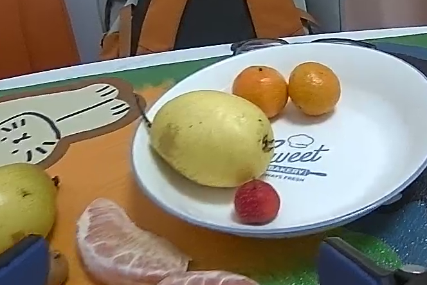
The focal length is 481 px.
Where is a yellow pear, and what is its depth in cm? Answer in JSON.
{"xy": [210, 138], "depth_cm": 27.9}
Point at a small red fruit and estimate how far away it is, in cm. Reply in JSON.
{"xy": [257, 202], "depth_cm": 26.8}
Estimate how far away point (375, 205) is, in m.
0.220
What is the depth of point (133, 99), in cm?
46.9
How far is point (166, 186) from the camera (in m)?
0.297
